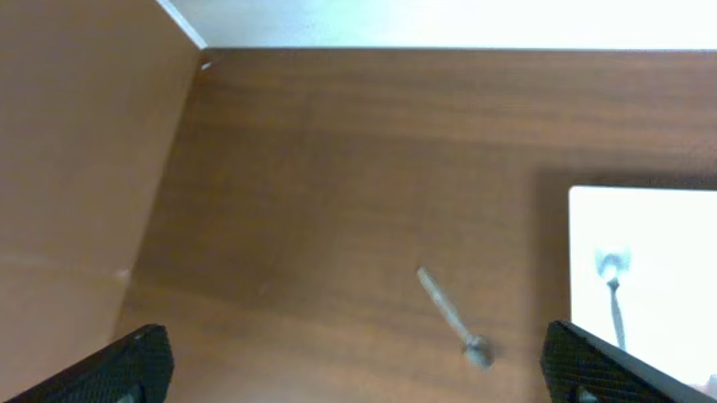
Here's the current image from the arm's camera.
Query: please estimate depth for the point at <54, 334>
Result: About 20.3 in from the camera.
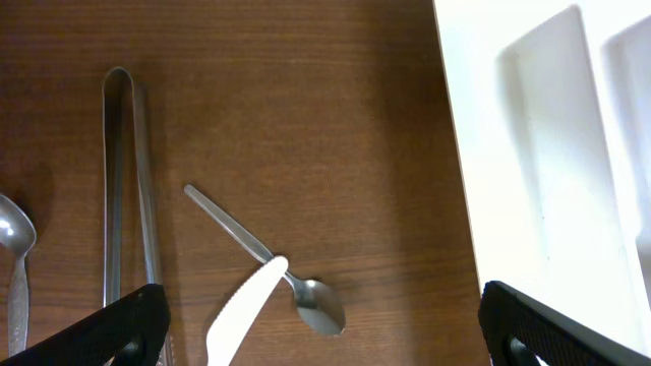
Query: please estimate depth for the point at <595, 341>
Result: About 2.4 in from the camera.
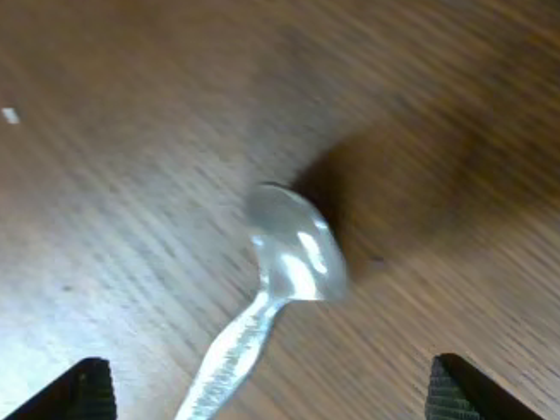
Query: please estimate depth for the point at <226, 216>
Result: About 5.4 in from the camera.
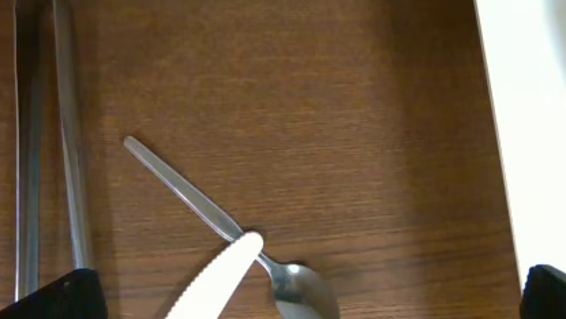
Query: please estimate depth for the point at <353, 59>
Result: About 9.2 in from the camera.
